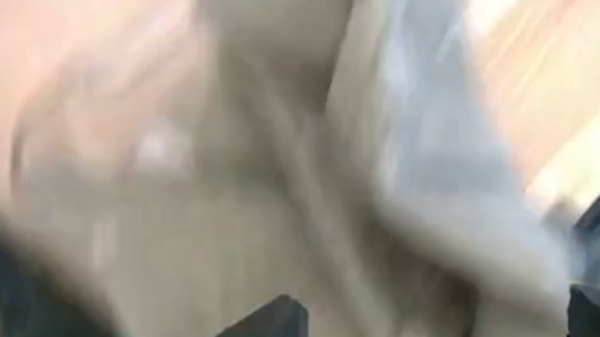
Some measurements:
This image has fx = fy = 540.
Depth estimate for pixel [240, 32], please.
34.1 cm.
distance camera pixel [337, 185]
32.3 cm.
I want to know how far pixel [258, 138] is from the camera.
33.3 cm.
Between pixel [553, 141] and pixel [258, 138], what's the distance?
20.0 cm.
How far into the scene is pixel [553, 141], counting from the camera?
35.7 cm.
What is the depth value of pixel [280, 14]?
34.2 cm.
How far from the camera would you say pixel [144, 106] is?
33.8 cm.
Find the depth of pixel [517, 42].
35.2 cm.
